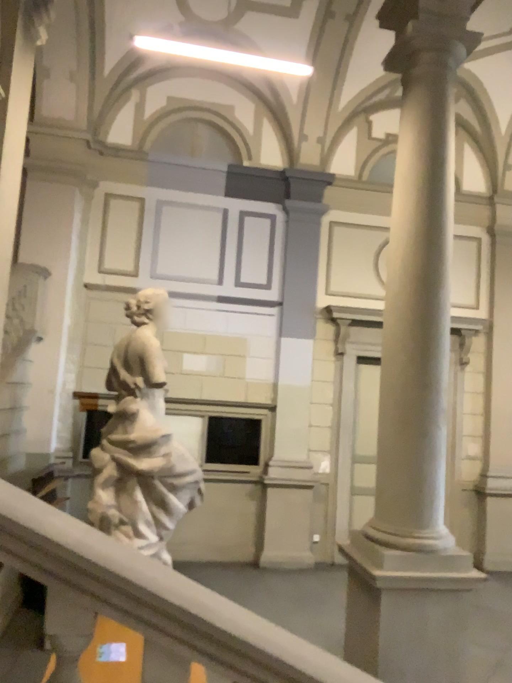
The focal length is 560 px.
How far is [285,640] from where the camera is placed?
1.63m

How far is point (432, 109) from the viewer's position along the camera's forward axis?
4.59 meters

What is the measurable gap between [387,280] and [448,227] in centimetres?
64

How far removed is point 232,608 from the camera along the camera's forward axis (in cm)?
161

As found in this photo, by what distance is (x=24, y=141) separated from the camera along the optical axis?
4.38 m

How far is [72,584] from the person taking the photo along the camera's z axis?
59.1 inches

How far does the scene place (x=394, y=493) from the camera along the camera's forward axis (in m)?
4.38

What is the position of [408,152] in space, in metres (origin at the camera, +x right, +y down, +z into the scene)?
(1.26, -1.56, 4.68)

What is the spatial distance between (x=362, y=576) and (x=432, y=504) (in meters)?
0.79

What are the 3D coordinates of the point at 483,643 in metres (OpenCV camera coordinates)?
(1.68, 2.25, 4.17)

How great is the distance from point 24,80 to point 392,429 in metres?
3.82

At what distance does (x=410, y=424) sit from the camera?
14.5 ft

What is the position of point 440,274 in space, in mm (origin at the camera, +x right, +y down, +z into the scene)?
(1447, -512, 4441)

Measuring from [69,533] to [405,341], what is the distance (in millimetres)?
3454

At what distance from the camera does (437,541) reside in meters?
4.29

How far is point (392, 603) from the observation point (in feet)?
13.6

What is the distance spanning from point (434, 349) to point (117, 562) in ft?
11.2

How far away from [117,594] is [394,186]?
4107 mm
